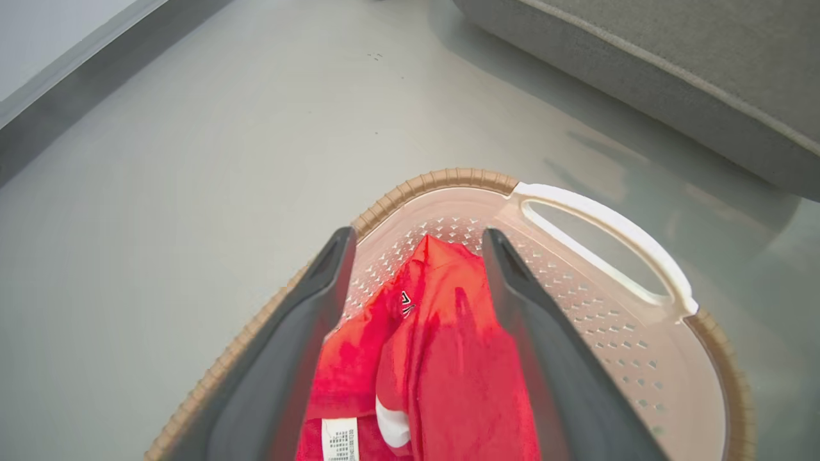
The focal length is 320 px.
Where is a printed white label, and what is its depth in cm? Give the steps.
Position in the image: (339, 438)
Edges: (321, 440), (357, 439)
Apparent size = sqrt((357 - 321)^2 + (440 - 439)^2) = 36 px
Real size: about 2.6 cm
Distance from the camera = focal length * real size / apparent size = 320 * 2.6 / 36 = 23.1 cm
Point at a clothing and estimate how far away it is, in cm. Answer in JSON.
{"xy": [441, 358], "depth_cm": 21.5}
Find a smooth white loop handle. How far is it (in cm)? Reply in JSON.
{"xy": [609, 223], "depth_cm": 16.7}
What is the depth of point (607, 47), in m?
0.292
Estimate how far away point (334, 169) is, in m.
0.379
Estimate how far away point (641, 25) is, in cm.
25.9
